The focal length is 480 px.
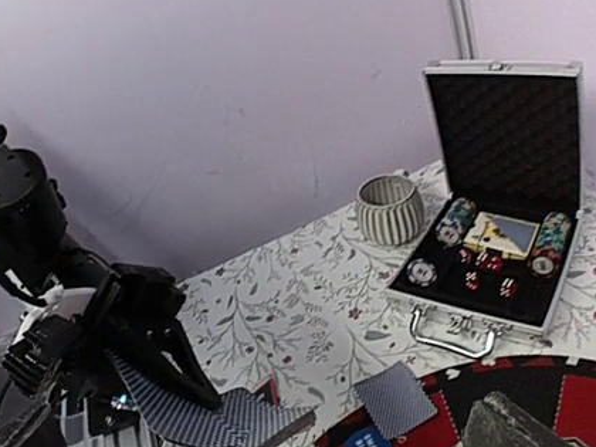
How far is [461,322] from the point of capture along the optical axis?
20.76 inches

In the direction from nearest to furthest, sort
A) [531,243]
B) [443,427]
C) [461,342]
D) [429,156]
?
[443,427], [461,342], [531,243], [429,156]

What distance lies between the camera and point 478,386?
467mm

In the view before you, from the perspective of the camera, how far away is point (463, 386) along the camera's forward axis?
475 millimetres

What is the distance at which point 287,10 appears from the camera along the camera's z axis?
70.5 centimetres

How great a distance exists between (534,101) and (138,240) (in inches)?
25.05

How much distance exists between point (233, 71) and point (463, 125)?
355 mm

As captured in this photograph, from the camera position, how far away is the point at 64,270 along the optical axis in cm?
31.7

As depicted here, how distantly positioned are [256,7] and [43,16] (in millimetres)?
321

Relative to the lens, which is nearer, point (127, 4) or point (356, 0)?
point (127, 4)

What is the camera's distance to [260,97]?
2.473 feet

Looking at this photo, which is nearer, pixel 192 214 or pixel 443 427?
pixel 443 427

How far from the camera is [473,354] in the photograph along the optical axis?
0.499 meters

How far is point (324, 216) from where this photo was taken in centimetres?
89.9

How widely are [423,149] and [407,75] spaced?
15.4 centimetres

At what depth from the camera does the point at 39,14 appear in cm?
57.2

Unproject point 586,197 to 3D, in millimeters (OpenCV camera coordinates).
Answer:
(438, -30, 646)

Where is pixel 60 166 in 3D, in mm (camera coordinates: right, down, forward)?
(-367, -84, 683)

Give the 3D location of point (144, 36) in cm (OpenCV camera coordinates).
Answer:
(-22.3, -27.3, 64.5)

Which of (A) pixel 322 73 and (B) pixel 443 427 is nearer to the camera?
(B) pixel 443 427

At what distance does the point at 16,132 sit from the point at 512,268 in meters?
0.722

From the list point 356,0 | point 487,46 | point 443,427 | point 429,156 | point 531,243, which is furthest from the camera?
point 429,156

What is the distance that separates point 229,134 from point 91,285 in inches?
19.34
